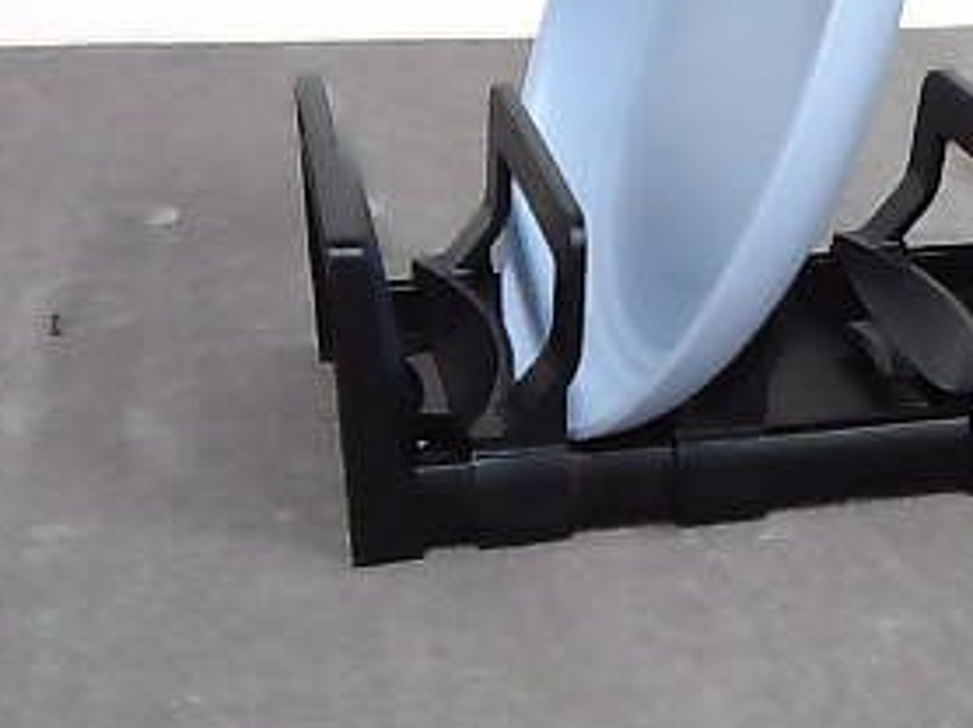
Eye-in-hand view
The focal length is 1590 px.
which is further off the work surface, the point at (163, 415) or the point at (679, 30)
the point at (679, 30)
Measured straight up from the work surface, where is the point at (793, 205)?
95 millimetres
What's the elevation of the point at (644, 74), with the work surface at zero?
77 millimetres
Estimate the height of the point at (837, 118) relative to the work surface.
113 millimetres
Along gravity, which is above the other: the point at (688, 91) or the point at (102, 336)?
the point at (688, 91)
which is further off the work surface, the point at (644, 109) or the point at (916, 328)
the point at (644, 109)
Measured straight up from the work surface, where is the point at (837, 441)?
17 millimetres
